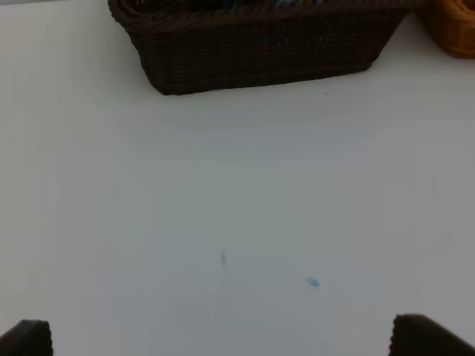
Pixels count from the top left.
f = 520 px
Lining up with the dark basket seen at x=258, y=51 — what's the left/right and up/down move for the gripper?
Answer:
right by 2.0 inches, up by 0.7 inches
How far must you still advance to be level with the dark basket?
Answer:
16.9 inches
